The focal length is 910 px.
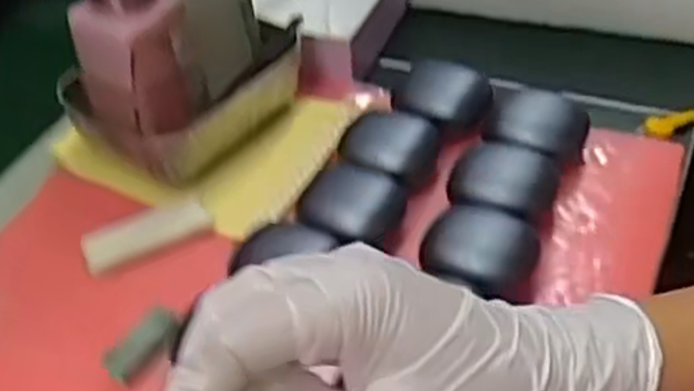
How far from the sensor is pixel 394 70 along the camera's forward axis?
62.5cm

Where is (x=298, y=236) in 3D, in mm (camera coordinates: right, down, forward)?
(-25, 21, 459)

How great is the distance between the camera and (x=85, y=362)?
0.440 metres

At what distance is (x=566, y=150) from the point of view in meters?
0.509

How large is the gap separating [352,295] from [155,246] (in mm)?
249

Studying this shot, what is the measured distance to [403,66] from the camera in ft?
2.053

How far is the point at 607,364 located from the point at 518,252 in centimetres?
16.2

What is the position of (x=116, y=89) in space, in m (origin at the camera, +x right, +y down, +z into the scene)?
(-0.127, -0.058, 0.499)

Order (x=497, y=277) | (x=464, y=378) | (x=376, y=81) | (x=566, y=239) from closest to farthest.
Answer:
(x=464, y=378)
(x=497, y=277)
(x=566, y=239)
(x=376, y=81)

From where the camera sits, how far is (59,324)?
0.459m

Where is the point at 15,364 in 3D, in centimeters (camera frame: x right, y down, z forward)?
(-16.4, 8.4, 44.4)

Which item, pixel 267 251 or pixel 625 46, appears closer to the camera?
pixel 267 251

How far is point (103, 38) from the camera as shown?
0.485 m

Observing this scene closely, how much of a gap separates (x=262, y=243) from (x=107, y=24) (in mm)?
143

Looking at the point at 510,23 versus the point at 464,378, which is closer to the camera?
the point at 464,378

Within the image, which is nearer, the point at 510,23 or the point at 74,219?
the point at 74,219

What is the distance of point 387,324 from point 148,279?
240 mm

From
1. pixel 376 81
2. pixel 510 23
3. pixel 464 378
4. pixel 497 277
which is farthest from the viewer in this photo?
pixel 510 23

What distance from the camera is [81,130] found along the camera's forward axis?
538 mm

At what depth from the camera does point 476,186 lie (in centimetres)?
48.4

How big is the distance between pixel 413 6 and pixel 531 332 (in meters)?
0.426

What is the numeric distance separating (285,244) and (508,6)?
28.6 cm

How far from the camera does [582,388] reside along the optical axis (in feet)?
0.934
